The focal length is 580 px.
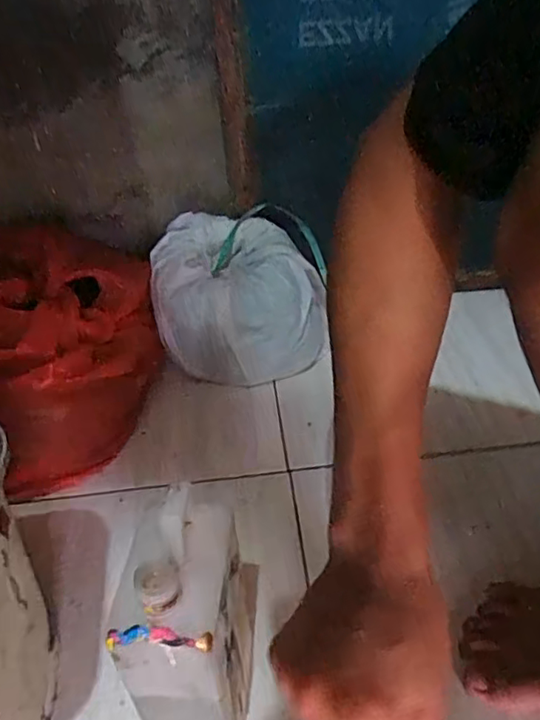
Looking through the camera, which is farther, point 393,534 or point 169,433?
point 169,433

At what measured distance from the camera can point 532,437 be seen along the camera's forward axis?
662 millimetres

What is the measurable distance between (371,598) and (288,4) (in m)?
0.594

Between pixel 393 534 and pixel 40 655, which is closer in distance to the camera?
pixel 393 534

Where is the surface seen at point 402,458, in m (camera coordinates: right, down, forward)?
(0.066, 0.049, 0.288)

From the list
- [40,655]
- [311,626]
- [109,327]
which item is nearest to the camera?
[311,626]

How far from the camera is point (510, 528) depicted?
1.880 ft

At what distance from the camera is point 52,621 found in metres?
0.492

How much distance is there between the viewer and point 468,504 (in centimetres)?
59.2

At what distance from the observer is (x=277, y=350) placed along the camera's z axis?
69.6 centimetres

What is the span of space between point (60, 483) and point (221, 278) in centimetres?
29.2

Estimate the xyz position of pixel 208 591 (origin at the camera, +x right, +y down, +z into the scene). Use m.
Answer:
(-0.035, 0.132, 0.329)

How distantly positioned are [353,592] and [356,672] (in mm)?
35

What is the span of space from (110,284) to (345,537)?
1.625 ft

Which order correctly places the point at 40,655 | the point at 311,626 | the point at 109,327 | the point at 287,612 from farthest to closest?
the point at 109,327 > the point at 287,612 > the point at 40,655 > the point at 311,626

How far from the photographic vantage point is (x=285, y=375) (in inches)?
29.64

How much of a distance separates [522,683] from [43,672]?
1.194ft

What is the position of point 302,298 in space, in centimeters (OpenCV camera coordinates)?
(4.0, -7.4, 69.8)

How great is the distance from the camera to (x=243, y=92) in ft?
2.258

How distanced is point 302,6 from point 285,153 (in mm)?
199

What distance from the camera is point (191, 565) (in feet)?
1.122

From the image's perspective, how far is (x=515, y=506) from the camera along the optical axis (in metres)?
0.591

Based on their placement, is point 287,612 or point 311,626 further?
point 287,612
